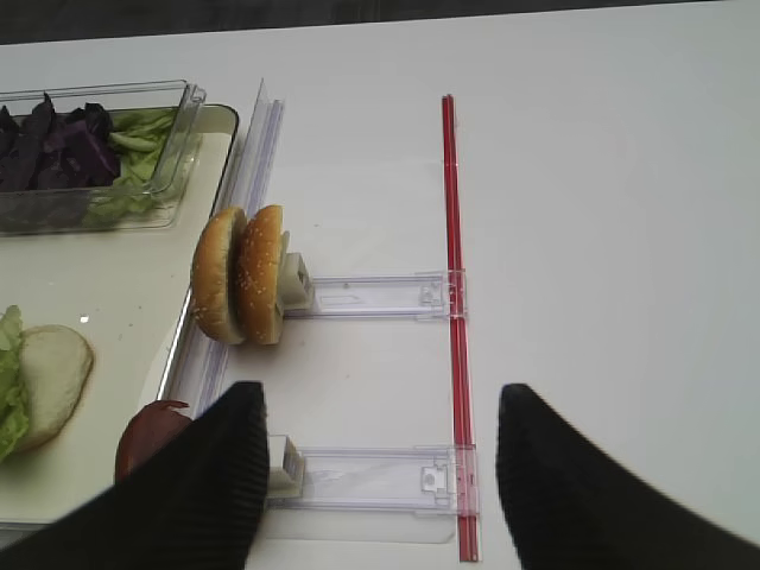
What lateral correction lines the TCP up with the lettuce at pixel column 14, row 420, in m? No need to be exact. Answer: 0.22 m left
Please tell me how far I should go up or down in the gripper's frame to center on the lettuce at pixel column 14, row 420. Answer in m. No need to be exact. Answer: 0.14 m down
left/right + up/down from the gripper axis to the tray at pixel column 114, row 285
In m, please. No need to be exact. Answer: 0.20 m left, 0.10 m down
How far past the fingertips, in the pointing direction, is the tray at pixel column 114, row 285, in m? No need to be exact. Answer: 0.31 m
